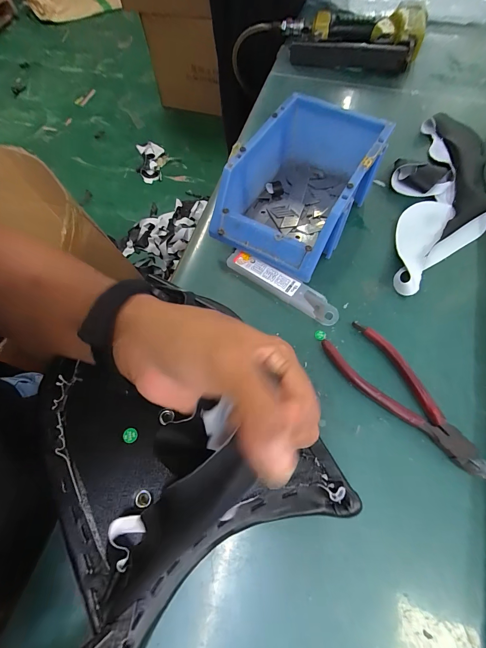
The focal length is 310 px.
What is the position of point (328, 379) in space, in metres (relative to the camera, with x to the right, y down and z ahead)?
(0.078, 0.050, 0.281)

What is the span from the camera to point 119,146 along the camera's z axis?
1.486 metres

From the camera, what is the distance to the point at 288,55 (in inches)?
20.43

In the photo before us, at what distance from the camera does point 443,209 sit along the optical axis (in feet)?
1.161

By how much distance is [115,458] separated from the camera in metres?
0.214

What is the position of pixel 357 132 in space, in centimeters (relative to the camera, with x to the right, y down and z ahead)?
(12.8, -21.5, 34.4)

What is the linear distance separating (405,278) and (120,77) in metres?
2.125

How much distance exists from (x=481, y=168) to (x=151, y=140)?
1.539 m

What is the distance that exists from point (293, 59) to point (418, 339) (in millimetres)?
521

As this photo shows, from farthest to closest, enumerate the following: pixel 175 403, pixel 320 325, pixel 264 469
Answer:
pixel 320 325
pixel 175 403
pixel 264 469

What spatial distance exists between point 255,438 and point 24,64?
110.32 inches

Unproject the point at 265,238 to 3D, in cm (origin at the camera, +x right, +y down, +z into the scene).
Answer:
(2.3, -8.5, 30.3)

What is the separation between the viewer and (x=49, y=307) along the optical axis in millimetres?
208

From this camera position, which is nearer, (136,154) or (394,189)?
(394,189)

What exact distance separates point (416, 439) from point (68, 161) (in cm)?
186.0

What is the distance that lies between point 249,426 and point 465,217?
1.198ft

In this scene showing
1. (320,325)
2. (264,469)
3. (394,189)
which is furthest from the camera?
(394,189)

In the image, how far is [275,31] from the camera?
1.700ft

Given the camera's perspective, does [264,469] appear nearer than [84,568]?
Yes

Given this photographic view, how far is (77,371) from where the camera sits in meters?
0.236

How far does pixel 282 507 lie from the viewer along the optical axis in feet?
0.657

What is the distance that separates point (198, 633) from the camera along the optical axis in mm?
208

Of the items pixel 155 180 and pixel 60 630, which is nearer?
pixel 60 630
